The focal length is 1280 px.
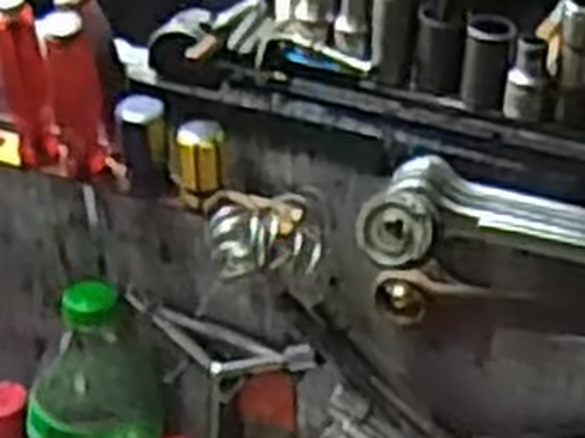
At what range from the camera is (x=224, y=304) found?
0.740 meters

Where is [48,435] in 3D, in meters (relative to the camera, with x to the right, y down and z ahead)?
(-0.142, 0.126, 0.752)

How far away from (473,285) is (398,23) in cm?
14.4

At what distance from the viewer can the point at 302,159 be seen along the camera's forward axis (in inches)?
26.49

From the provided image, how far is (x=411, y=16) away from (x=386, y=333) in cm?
18.5

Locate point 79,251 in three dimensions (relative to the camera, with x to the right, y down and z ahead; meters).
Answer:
(-0.125, 0.019, 0.756)

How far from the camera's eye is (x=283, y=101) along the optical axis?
65.9 cm

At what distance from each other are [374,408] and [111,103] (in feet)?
0.697

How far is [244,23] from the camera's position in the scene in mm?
663

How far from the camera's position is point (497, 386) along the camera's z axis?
695mm

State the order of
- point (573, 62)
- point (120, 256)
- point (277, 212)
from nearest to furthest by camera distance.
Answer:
point (573, 62) < point (277, 212) < point (120, 256)

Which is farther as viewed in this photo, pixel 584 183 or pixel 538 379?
pixel 538 379

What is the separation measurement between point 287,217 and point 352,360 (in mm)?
91

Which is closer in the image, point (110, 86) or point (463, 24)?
point (463, 24)

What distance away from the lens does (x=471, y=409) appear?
70.4cm

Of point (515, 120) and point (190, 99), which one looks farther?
point (190, 99)

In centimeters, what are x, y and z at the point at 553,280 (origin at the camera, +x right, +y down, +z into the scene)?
(13.1, 3.1, 63.7)

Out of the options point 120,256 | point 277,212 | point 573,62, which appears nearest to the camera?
point 573,62

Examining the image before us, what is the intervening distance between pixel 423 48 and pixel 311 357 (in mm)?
190

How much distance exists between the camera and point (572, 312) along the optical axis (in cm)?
64.3

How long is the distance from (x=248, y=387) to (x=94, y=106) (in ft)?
0.668

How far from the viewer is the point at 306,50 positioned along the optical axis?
2.093 feet

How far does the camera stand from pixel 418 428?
2.244 ft
